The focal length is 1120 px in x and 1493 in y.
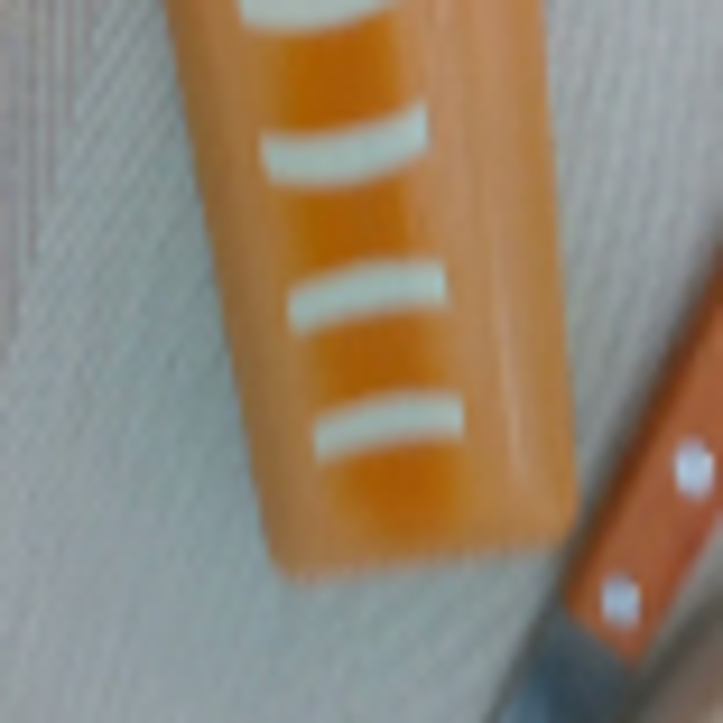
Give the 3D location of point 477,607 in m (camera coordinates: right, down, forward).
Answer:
(0.020, 0.032, 0.200)

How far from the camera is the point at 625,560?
179mm

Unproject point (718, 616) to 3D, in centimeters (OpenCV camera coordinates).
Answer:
(5.7, 3.0, 18.4)

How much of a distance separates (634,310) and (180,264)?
0.071m

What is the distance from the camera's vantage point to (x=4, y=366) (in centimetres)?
17.5

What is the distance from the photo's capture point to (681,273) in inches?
6.87

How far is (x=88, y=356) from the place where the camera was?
176mm

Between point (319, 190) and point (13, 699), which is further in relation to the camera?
point (13, 699)

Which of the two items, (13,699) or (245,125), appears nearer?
(245,125)

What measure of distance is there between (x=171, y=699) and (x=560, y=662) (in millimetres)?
68

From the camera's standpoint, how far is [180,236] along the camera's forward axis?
0.562 feet

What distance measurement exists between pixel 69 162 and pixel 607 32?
7.9 cm

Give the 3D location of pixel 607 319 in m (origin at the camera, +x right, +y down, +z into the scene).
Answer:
(0.038, -0.005, 0.176)

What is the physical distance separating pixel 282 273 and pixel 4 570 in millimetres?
72

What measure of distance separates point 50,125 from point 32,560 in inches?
2.24

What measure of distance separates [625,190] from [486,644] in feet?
0.223

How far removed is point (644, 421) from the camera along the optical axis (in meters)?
0.179

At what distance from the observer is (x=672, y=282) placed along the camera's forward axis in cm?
17.5

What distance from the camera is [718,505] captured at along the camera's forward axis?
0.576 feet

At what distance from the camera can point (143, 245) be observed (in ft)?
0.561
